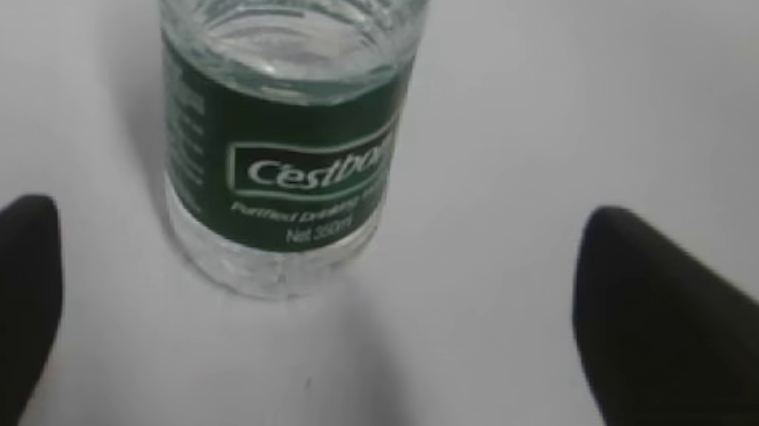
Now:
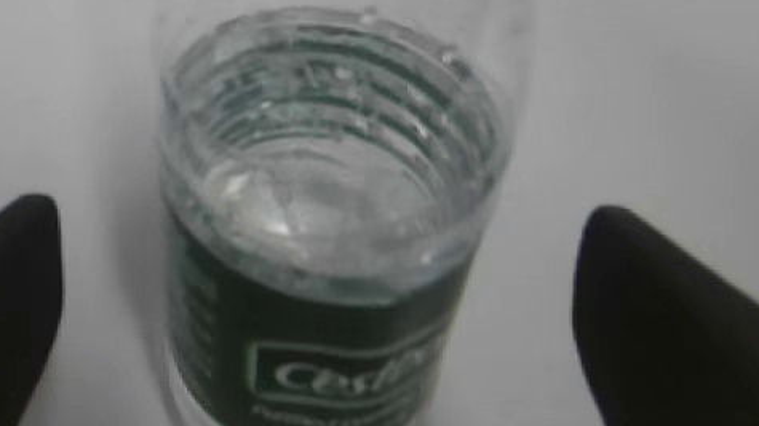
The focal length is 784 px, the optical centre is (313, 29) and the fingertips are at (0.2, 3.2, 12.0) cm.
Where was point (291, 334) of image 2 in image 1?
[260, 134]
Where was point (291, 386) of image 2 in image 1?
[261, 182]
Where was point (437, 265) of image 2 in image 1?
[373, 78]
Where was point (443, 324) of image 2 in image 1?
[380, 137]
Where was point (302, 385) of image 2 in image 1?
[270, 180]
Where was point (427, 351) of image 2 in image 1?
[366, 160]
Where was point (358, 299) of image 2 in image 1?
[312, 99]
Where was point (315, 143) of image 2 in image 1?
[289, 18]
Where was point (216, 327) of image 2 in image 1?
[204, 138]
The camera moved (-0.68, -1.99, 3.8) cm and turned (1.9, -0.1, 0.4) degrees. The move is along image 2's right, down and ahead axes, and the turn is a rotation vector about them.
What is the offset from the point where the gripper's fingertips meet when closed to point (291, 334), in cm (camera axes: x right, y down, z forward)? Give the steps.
In image 1: (260, 134)
Lens distortion: small
Corrected for the turn = (260, 134) rotated by (-1.9, 0.1, -0.4) degrees = (262, 161)
Disparity in y = 161 - 334 = -173 px
Pixels from centre = 161 - 29 = 132 px
Depth = (focal length * move down - pixels from centre * move ahead) / disparity = (784 * (-1.99) - 132 * 3.8) / (-173) = (-1560.16 - 501.6) / (-173) = -2061.76 / (-173) = 11.9 cm
Right of the camera = (x - centre x) * depth / focal length = (291 - 313) * 11.9 / 784 = -0.3 cm
Down from the camera = (y - centre y) * depth / focal length = (334 - 29) * 11.9 / 784 = 4.6 cm
From the fingertips = (right, down, depth) - fingertips = (-0.3, 4.6, 11.9) - (0.2, 3.2, 12.0) = (-0.5, 1.4, -0.1) cm
Between the fingers? maybe
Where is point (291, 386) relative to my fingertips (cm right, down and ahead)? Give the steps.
In image 1: (261, 182)
Lens distortion: small
Corrected for the turn = (261, 182) rotated by (-1.9, 0.1, -0.4) degrees = (263, 210)
Disparity in y = 210 - 386 = -176 px
Pixels from centre = 210 - 29 = 181 px
Depth = (focal length * move down - pixels from centre * move ahead) / disparity = (784 * (-1.99) - 181 * 3.8) / (-176) = (-1560.16 - 687.8) / (-176) = -2247.96 / (-176) = 12.8 cm
Right of the camera = (x - centre x) * depth / focal length = (291 - 313) * 12.8 / 784 = -0.4 cm
Down from the camera = (y - centre y) * depth / focal length = (386 - 29) * 12.8 / 784 = 5.8 cm
From the fingertips = (right, down, depth) - fingertips = (-0.4, 5.8, 12.8) - (0.2, 3.2, 12.0) = (-0.6, 2.6, 0.8) cm
Between the fingers? no
